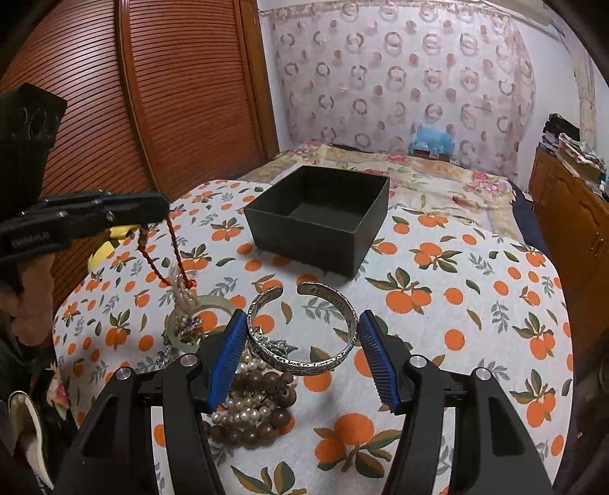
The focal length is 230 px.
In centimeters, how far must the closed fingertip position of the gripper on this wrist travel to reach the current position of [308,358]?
6.3

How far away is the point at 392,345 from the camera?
85 mm

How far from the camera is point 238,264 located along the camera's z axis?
268mm

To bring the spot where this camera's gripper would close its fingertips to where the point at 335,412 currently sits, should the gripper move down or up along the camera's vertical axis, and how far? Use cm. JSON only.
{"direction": "down", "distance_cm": 7.3}

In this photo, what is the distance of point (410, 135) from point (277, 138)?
51.98 inches

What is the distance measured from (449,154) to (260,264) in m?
1.890

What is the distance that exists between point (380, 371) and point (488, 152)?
83.83 inches

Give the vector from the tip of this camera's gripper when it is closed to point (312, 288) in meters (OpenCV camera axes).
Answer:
(0.005, -0.017, 0.018)

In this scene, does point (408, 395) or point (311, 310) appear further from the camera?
point (311, 310)

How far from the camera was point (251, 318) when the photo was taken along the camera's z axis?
11.8cm

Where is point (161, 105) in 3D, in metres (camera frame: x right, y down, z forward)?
(-0.584, -0.623, 0.680)

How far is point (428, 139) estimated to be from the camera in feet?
5.082

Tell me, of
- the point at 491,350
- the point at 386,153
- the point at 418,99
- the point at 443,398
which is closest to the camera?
the point at 443,398

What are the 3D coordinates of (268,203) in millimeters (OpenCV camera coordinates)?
(-43, -66, 281)

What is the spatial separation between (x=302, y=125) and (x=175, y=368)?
2.396 m

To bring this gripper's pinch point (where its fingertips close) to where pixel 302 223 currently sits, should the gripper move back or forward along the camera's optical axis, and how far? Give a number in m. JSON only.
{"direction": "forward", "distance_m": 0.085}

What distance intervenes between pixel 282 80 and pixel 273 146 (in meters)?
0.718

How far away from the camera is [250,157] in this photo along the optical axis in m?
1.276

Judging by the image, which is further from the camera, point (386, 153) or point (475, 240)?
point (386, 153)

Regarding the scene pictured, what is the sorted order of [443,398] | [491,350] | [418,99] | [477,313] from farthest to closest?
[418,99]
[477,313]
[491,350]
[443,398]

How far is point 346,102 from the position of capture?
1717mm

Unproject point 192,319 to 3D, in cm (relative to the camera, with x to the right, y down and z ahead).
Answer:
(-10.2, 5.7, 19.3)

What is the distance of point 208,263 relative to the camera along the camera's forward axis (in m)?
0.275

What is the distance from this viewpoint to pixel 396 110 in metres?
1.580

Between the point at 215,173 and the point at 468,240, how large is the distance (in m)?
1.137

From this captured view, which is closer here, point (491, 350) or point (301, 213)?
point (491, 350)

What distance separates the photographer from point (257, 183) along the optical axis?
42.6cm
